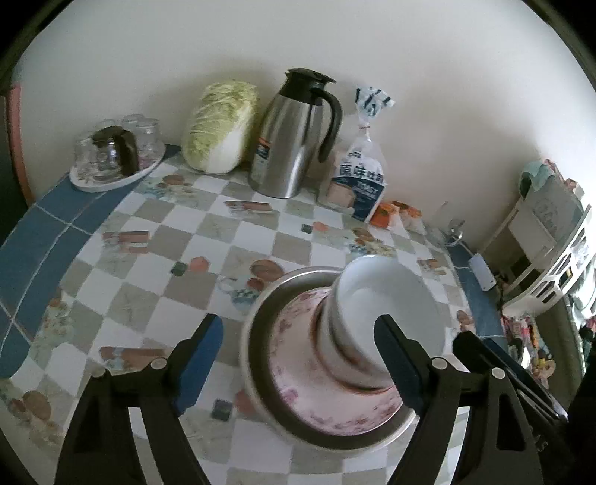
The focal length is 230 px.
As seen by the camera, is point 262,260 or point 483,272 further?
point 483,272

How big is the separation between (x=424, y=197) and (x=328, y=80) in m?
0.437

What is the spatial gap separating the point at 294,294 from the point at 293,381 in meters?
0.102

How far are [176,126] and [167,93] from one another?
104 mm

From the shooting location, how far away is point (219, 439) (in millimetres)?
178

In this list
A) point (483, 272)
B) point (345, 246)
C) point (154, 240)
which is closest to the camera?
point (154, 240)

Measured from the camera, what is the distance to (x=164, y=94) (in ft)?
1.364

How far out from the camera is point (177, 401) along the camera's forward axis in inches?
2.13

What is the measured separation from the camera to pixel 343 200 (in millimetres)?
494

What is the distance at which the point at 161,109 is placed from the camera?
0.446m

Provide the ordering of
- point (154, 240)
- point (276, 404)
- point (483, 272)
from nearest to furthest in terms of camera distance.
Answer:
point (276, 404) < point (154, 240) < point (483, 272)

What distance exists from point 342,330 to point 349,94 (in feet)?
1.674

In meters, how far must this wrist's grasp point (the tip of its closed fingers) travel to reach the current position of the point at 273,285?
0.134

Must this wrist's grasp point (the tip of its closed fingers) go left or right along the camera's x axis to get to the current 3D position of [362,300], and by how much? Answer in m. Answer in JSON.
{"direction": "right", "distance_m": 0.059}

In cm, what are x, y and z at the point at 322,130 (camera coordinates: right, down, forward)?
(6.1, -30.2, 48.9)

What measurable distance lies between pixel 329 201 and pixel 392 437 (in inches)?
18.13

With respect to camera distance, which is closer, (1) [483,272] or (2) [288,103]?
(2) [288,103]

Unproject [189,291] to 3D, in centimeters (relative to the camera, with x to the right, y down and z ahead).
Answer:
(-14.7, 4.9, 28.7)

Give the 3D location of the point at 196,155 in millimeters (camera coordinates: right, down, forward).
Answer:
(-209, -208, 409)

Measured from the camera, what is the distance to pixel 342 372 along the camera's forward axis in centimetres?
16.2

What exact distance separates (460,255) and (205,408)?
74.9 centimetres

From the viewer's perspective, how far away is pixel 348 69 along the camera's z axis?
1.235ft

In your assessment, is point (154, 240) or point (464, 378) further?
point (154, 240)

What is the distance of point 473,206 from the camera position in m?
0.572

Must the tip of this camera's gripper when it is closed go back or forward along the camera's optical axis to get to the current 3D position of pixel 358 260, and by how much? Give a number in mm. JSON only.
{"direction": "forward", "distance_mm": 60}

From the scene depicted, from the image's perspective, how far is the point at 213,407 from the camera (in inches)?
7.91

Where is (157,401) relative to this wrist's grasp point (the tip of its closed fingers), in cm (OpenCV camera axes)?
(-4.2, 0.9, -8.1)
